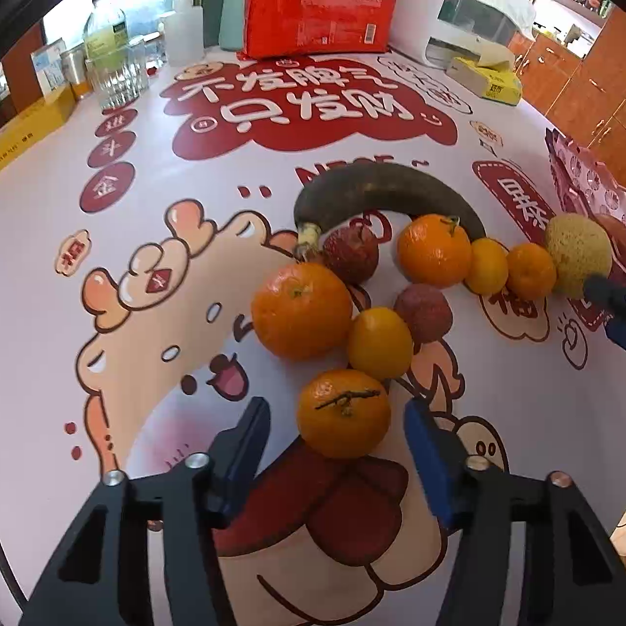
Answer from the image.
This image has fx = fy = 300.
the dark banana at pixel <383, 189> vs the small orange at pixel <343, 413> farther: dark banana
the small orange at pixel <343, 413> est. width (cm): 4
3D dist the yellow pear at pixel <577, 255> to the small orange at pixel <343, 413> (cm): 19
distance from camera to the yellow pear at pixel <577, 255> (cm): 15
